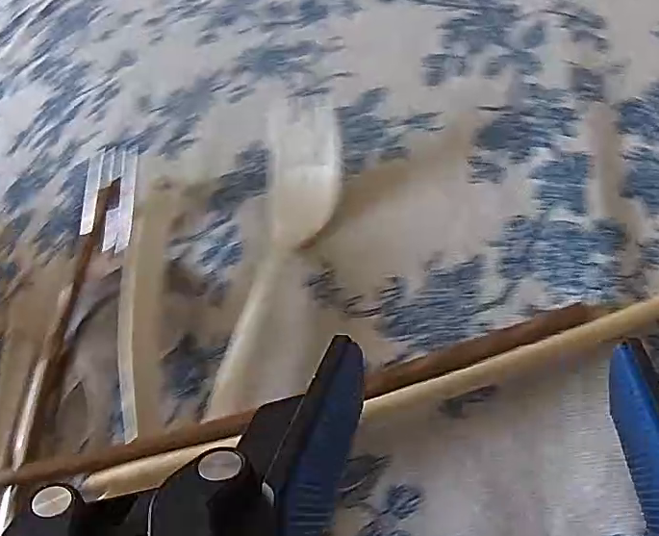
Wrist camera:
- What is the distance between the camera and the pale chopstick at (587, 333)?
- The pale chopstick at (587, 333) has a depth from the camera of 13.4 centimeters.
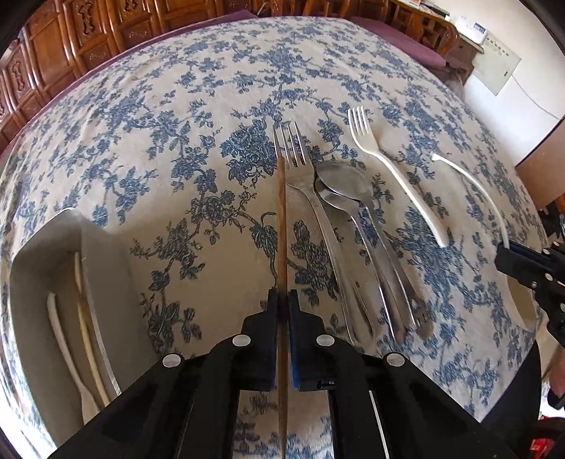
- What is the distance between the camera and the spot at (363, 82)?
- The spot at (363, 82) has a depth from the camera of 24.6 centimeters.
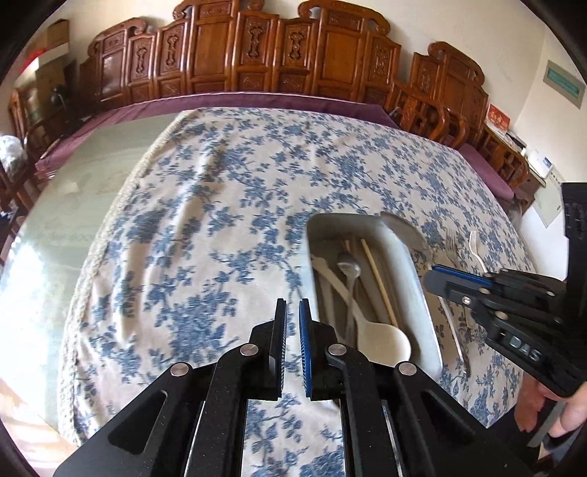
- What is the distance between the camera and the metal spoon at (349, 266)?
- The metal spoon at (349, 266) has a depth from the camera of 26.7 centimeters.
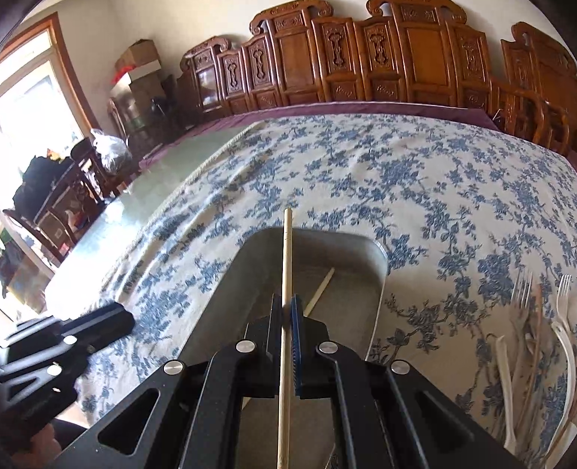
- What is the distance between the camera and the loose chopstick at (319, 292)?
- The loose chopstick at (319, 292) has a depth from the camera of 20.5 centimeters.
